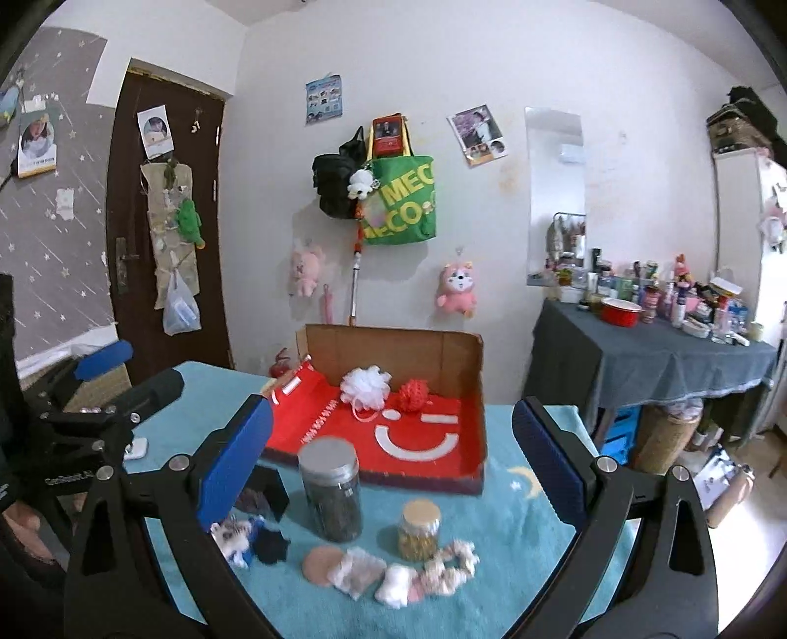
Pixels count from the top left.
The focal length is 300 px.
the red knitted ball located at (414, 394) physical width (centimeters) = 6
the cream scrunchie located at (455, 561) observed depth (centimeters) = 24
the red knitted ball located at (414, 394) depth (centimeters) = 51
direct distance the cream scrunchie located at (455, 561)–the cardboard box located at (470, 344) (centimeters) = 37
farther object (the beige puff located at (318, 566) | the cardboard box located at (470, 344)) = cardboard box
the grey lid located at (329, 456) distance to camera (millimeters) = 256
